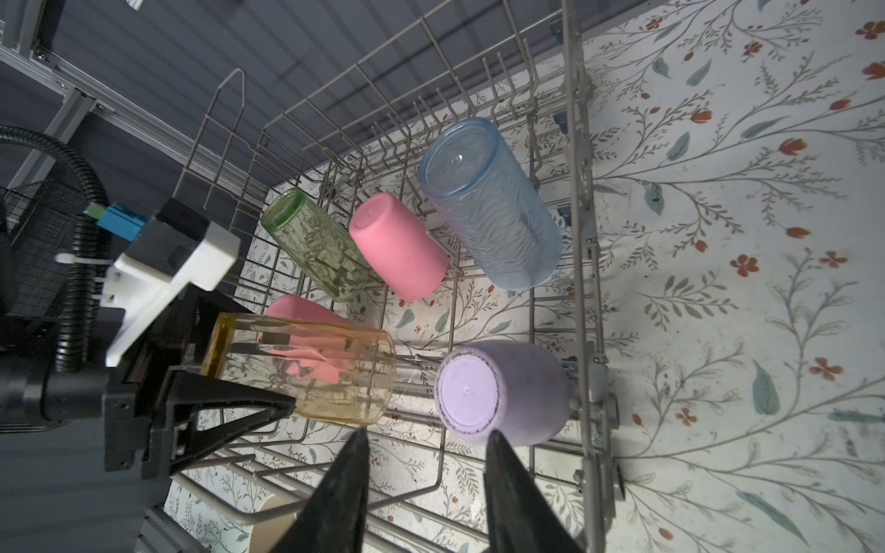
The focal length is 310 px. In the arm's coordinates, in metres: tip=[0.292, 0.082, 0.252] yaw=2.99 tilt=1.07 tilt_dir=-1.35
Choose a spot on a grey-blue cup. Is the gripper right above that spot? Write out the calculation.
Grey-blue cup: pixel (488, 201)
Where the gripper would land: (573, 444)
Error right in the picture ≈ 0.003 m
Error up in the picture ≈ 0.141 m
Picture right, in the arm's axes = (cos(yaw), sin(yaw)) = (cos(2.99), sin(2.99)) = (-0.989, 0.151)
Picture up, in the arm's axes = (-sin(yaw), cos(yaw)) = (-0.151, -0.989)
Move = error right · picture right + error up · picture up = 0.003 · (-0.989, 0.151) + 0.141 · (-0.151, -0.989) = (-0.024, -0.139) m
Target = tip + move = (0.292, 0.082) + (-0.024, -0.139) = (0.268, -0.057) m
Length of the move = √((-0.024)² + (-0.139)²) = 0.141 m
Lined up (within 0.02 m)? 0.141 ≥ 0.02, so no
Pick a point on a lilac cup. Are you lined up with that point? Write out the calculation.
Lilac cup: pixel (503, 388)
Where the gripper would land: (573, 444)
Error right in the picture ≈ -0.007 m
Error up in the picture ≈ 0.028 m
Picture right, in the arm's axes = (cos(yaw), sin(yaw)) = (cos(2.99), sin(2.99)) = (-0.989, 0.151)
Picture up, in the arm's axes = (-sin(yaw), cos(yaw)) = (-0.151, -0.989)
Move = error right · picture right + error up · picture up = -0.007 · (-0.989, 0.151) + 0.028 · (-0.151, -0.989) = (0.003, -0.029) m
Target = tip + move = (0.292, 0.082) + (0.003, -0.029) = (0.295, 0.053) m
Length of the move = √(0.003² + (-0.029)²) = 0.029 m
Lined up (within 0.02 m)? 0.029 ≥ 0.02, so no
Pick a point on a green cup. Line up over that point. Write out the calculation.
Green cup: pixel (311, 244)
Where the gripper would land: (573, 444)
Error right in the picture ≈ -0.230 m
Error up in the picture ≈ 0.203 m
Picture right, in the arm's axes = (cos(yaw), sin(yaw)) = (cos(2.99), sin(2.99)) = (-0.989, 0.151)
Picture up, in the arm's axes = (-sin(yaw), cos(yaw)) = (-0.151, -0.989)
Move = error right · picture right + error up · picture up = -0.230 · (-0.989, 0.151) + 0.203 · (-0.151, -0.989) = (0.197, -0.235) m
Target = tip + move = (0.292, 0.082) + (0.197, -0.235) = (0.489, -0.153) m
Length of the move = √(0.197² + (-0.235)²) = 0.307 m
Lined up to begin with (within 0.02 m)? 0.307 ≥ 0.02, so no
